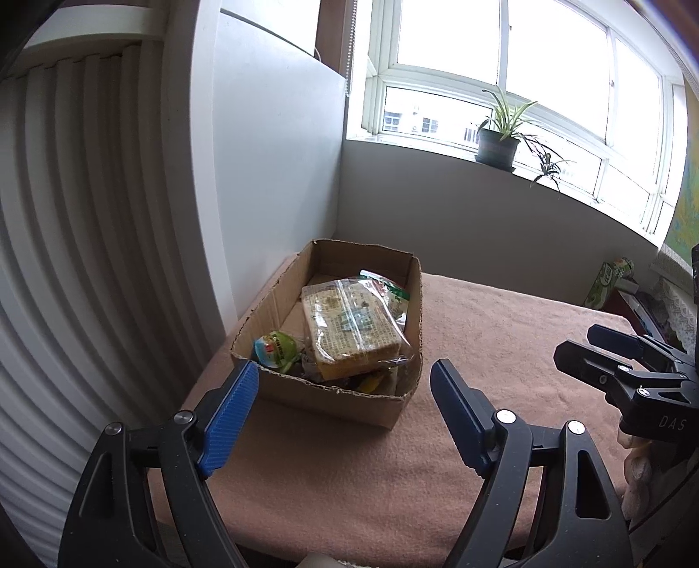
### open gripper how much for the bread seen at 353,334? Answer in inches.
approximately 3.2 inches

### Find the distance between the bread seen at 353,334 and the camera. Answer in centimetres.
approximately 24.2 centimetres

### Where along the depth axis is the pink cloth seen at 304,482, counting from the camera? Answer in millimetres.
approximately 181 millimetres

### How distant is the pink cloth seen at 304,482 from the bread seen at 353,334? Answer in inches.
approximately 5.5 inches

